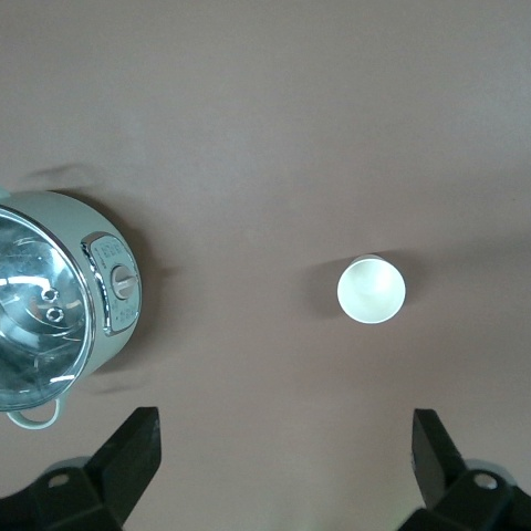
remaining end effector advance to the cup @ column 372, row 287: 37.8 centimetres
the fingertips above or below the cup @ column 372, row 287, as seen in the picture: below
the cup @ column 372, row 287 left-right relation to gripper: right
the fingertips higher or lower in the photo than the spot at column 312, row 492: higher
